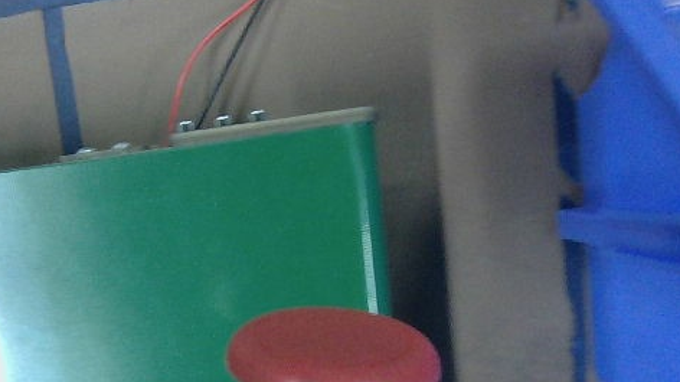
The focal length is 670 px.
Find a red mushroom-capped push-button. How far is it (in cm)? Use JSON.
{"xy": [329, 366], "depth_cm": 12.4}
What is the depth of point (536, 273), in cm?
33.8
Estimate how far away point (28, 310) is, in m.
0.278
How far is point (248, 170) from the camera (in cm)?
26.8
